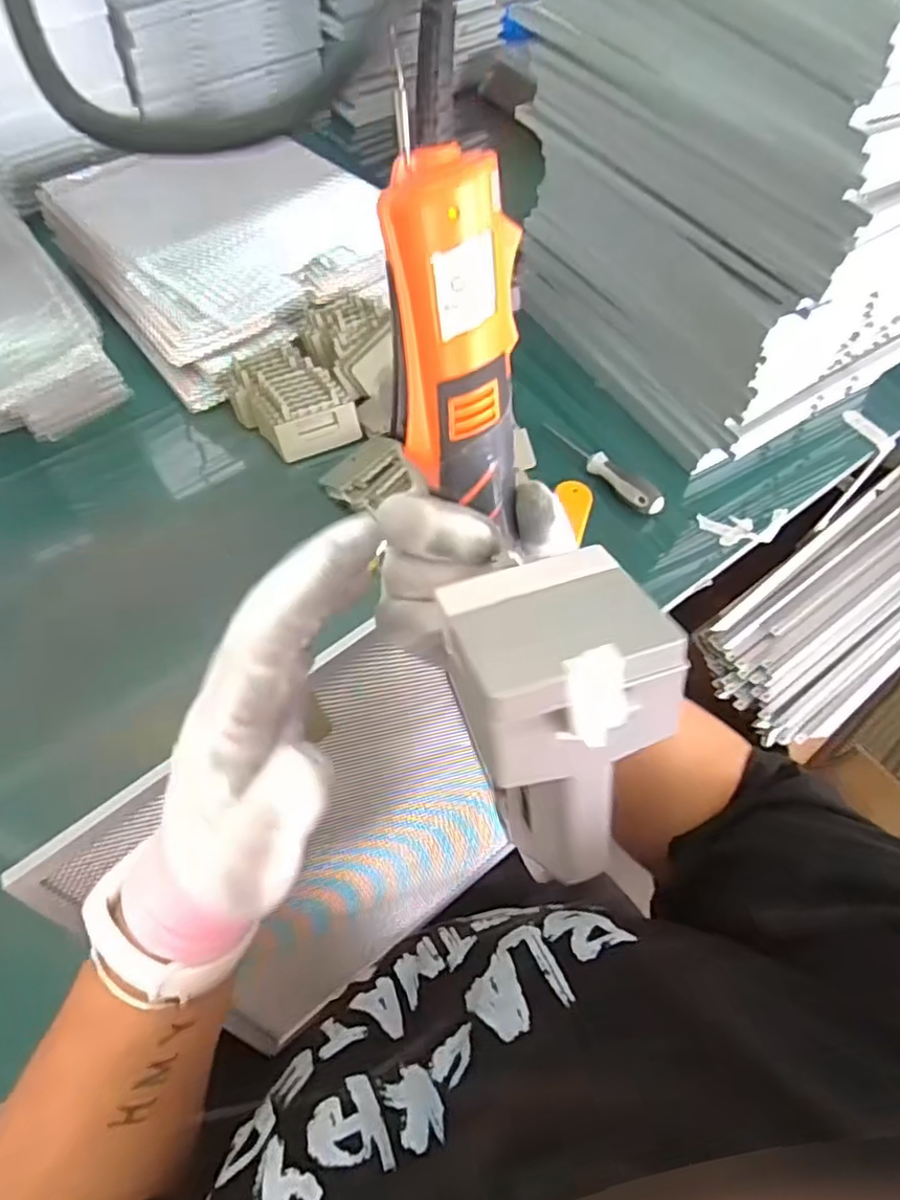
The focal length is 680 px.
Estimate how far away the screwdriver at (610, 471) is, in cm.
70.9
